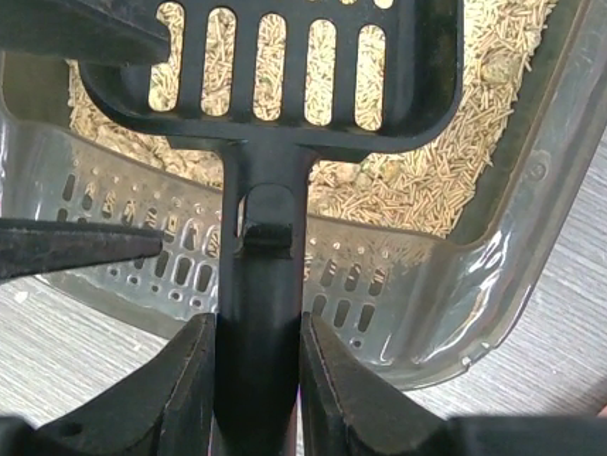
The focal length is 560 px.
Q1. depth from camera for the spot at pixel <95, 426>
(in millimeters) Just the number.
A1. 70

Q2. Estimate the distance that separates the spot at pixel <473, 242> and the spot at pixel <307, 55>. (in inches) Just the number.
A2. 4

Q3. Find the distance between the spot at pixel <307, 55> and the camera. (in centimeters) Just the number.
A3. 17

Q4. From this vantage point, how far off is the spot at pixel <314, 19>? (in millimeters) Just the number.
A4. 170

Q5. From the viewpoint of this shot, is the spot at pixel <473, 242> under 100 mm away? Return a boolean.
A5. False

